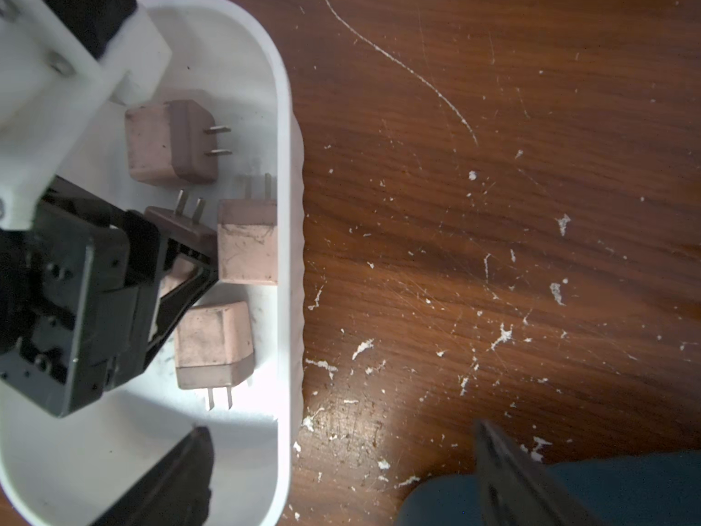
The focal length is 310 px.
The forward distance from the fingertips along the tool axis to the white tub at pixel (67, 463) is 2.0 inches.
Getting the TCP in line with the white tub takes 6.2 inches to the left and 3.5 inches down.
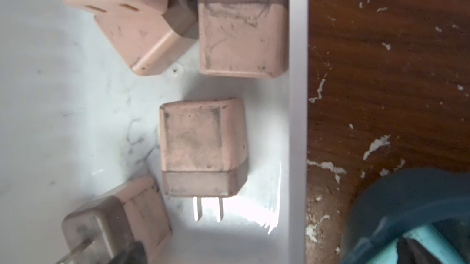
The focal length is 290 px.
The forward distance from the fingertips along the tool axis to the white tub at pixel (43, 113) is 3.1 inches.
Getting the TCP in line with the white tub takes 4.9 inches to the left and 0.2 inches up.
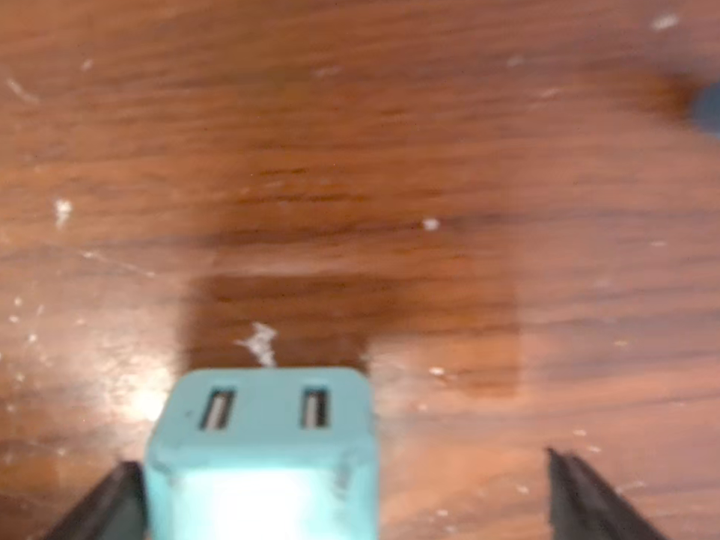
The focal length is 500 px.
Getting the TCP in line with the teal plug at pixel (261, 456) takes 0.5 inches to the left and 0.8 inches up.
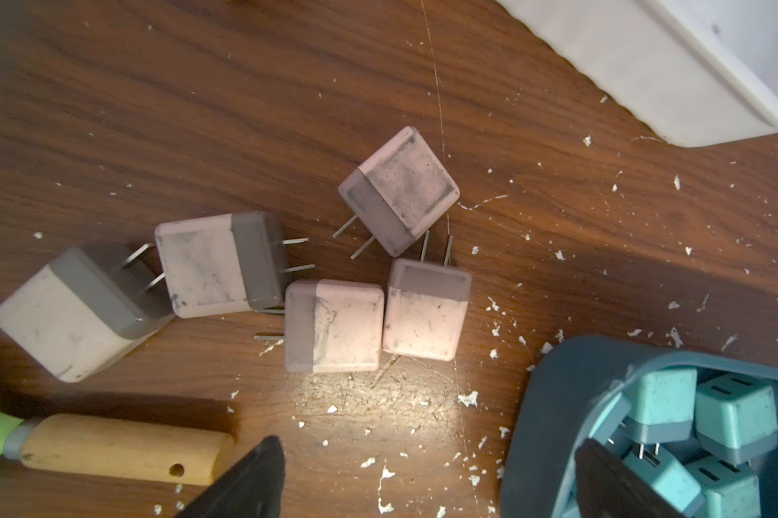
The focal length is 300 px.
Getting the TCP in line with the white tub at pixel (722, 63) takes 4.4 inches to the right and 4.0 inches up.
